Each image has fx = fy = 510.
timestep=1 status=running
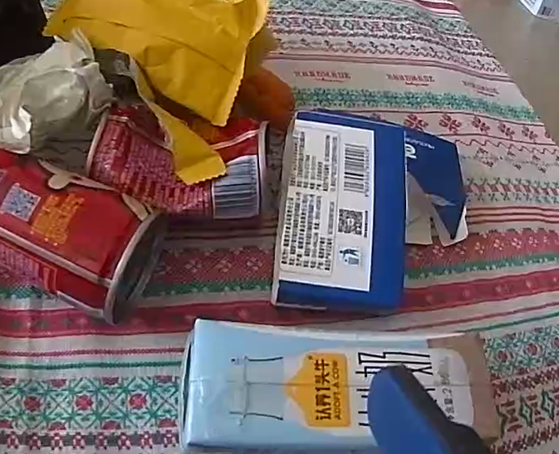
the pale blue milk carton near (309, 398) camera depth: 17 centimetres.
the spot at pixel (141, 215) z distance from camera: 19 centimetres.
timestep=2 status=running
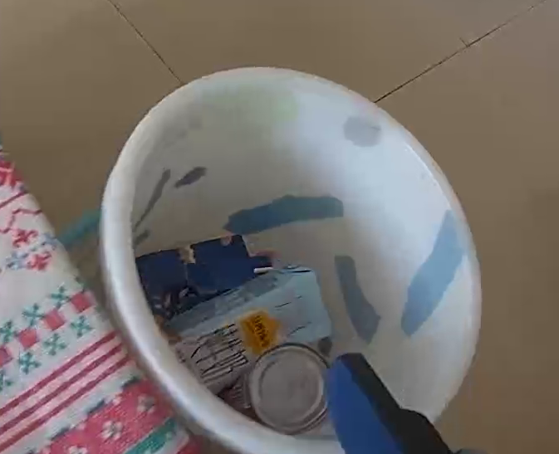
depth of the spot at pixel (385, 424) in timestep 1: 11 centimetres.
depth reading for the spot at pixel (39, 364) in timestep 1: 19 centimetres.
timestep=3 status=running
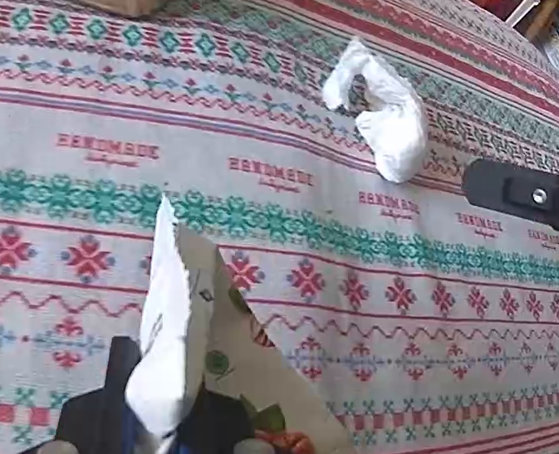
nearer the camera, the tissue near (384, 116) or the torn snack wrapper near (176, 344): The torn snack wrapper.
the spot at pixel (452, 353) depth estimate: 24 centimetres.
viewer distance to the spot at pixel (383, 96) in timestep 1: 34 centimetres.
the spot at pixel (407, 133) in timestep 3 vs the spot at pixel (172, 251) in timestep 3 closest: The spot at pixel (172, 251) in timestep 3.
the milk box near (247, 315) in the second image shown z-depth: 31 centimetres.
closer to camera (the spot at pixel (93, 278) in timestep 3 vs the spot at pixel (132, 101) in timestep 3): The spot at pixel (93, 278) in timestep 3.
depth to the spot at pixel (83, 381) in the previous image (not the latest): 15 centimetres.
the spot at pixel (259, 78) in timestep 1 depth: 29 centimetres.
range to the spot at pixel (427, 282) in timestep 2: 28 centimetres.
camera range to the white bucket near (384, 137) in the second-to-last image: 28 centimetres.
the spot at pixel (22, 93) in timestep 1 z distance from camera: 20 centimetres.
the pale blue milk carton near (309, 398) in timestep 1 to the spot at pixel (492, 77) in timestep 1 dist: 35 centimetres.
